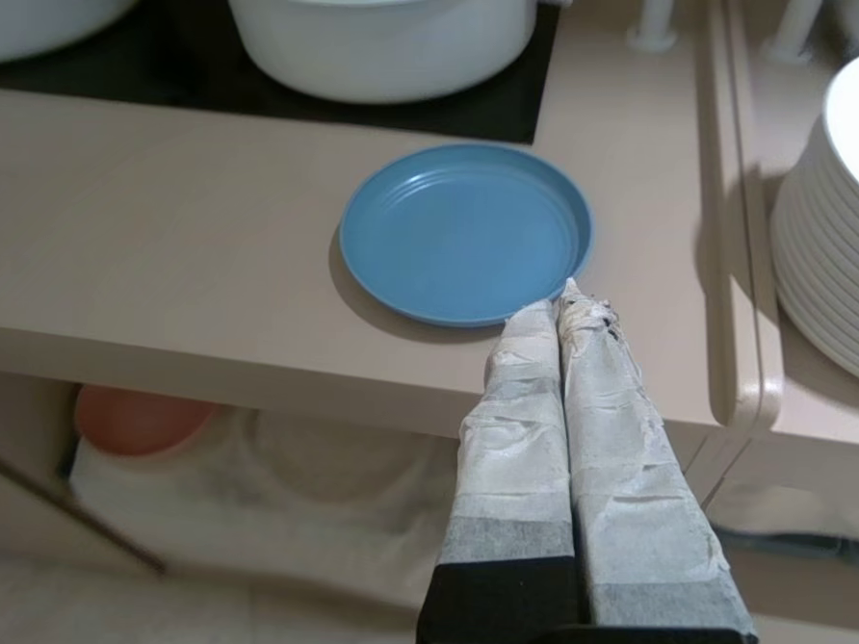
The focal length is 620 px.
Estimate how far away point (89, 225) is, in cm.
50.0
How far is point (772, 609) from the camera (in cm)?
79.5
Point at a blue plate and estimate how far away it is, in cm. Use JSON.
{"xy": [467, 222], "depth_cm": 50.1}
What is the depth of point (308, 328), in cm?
44.5
